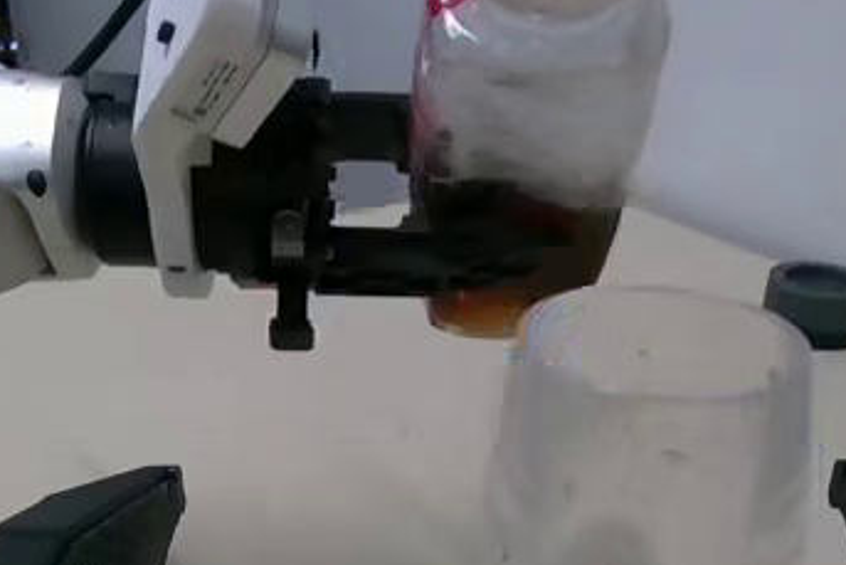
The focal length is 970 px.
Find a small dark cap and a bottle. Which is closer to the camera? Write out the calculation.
Small dark cap: at (822, 297), depth ≈ 53.4 cm
Bottle: at (546, 75), depth ≈ 22.6 cm
Depths: 22.6 < 53.4
Answer: bottle
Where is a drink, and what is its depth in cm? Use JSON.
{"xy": [568, 243], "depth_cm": 26.7}
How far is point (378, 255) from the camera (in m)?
0.267
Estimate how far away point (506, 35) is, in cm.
22.2
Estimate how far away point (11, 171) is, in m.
0.256
